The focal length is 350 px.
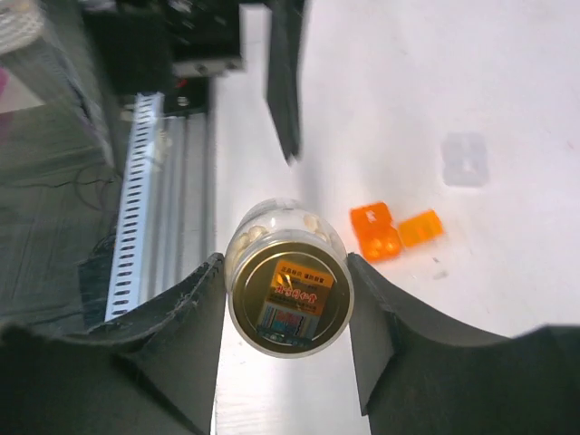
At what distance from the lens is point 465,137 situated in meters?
0.398

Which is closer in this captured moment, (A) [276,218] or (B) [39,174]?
(A) [276,218]

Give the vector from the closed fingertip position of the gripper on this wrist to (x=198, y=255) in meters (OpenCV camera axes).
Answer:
(-0.105, 0.023, 0.255)

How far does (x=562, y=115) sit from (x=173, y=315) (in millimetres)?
494

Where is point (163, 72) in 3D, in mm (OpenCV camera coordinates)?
(-80, -92, 219)

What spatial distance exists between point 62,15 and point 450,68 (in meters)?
0.451

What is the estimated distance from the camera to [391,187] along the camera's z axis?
0.401 metres

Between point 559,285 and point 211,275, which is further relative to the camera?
point 559,285

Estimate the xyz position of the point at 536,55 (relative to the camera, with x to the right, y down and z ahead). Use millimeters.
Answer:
(316, -212, 451)

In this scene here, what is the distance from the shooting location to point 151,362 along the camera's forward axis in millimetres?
57

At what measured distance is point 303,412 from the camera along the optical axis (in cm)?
31.6

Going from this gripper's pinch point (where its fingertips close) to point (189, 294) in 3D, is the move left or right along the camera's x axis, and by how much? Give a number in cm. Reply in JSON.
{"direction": "left", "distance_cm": 2.7}

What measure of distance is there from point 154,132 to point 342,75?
277 millimetres

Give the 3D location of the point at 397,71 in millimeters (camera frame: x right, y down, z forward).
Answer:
(144, -202, 476)

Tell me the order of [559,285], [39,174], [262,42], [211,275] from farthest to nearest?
[39,174]
[262,42]
[559,285]
[211,275]

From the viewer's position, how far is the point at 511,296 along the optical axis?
33.0 centimetres

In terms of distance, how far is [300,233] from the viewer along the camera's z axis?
0.383 ft

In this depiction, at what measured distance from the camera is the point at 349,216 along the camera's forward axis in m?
0.393

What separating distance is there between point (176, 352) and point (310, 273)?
0.052 metres

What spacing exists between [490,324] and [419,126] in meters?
0.239

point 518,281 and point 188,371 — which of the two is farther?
point 518,281

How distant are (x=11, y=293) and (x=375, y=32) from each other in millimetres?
1305

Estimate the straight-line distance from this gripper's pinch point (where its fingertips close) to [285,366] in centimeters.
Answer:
22.3

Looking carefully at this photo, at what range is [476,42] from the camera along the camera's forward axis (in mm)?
477

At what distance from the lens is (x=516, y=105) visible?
0.423m

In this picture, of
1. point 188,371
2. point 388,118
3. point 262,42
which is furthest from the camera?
point 262,42

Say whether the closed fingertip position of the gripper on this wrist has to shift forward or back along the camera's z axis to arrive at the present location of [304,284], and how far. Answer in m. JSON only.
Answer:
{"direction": "back", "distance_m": 0.037}
